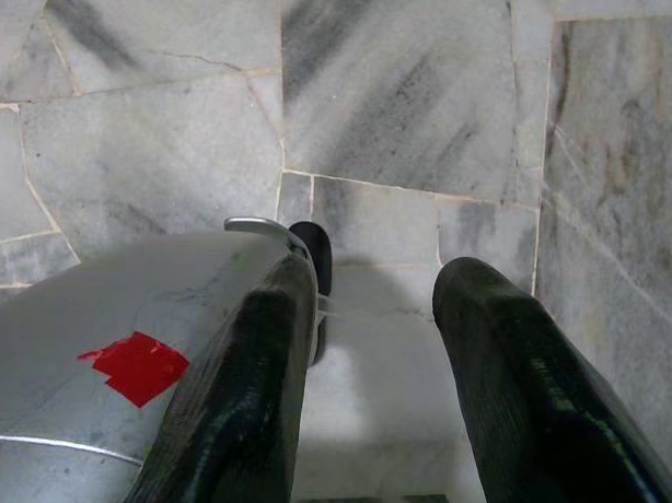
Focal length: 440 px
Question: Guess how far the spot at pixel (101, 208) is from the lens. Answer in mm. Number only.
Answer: 630

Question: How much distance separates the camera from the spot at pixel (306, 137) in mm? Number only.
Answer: 620

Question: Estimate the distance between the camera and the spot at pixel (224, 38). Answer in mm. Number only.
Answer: 619

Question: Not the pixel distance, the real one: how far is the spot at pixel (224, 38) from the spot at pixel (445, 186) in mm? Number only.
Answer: 376

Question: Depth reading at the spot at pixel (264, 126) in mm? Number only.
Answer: 621

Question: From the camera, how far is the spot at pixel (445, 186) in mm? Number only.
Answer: 628

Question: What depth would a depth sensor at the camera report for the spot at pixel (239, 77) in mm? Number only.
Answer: 620

